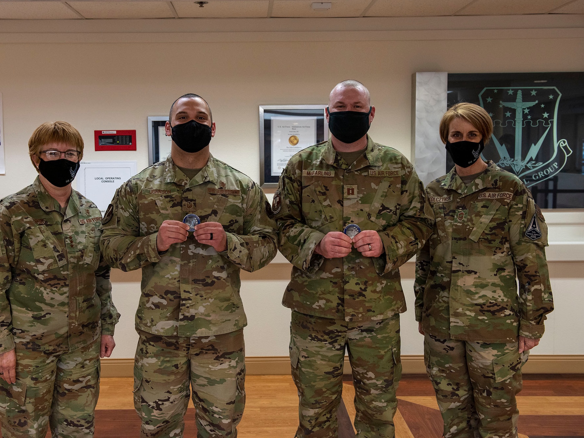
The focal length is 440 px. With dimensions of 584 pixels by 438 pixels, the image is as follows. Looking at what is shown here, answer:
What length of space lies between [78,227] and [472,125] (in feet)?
6.28

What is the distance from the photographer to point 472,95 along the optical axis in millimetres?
3459

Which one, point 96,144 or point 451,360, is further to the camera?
point 96,144

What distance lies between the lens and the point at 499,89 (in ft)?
11.4

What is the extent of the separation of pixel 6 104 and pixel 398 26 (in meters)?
3.11

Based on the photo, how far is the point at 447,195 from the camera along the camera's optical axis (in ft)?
7.15

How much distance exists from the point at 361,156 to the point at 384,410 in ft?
3.86

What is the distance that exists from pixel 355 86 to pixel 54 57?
260 cm

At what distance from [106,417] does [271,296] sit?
1453 millimetres

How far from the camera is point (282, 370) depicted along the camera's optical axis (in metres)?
3.62

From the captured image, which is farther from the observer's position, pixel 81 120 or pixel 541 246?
pixel 81 120

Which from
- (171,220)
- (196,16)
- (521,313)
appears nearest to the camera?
(171,220)

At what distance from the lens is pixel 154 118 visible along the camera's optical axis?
3389 mm

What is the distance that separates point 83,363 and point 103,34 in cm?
251

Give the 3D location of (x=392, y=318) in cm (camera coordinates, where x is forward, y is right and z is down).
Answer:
(208, 47, 47)

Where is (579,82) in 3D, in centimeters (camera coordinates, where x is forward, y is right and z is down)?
(349, 224, -106)

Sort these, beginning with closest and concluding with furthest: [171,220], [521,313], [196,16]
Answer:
[171,220]
[521,313]
[196,16]

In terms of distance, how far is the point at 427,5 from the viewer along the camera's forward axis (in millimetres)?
3158

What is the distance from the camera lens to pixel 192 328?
1893 mm

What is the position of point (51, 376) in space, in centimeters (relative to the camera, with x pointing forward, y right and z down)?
(193, -108, 71)

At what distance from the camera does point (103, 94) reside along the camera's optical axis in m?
3.39

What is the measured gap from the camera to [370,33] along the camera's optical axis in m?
3.41
